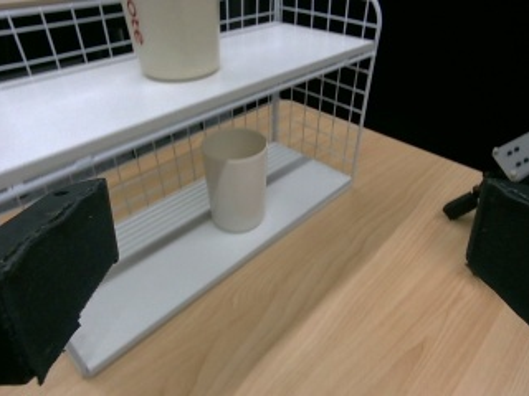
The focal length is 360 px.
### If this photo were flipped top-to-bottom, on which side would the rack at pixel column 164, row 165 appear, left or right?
left

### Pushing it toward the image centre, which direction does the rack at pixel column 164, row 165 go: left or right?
right

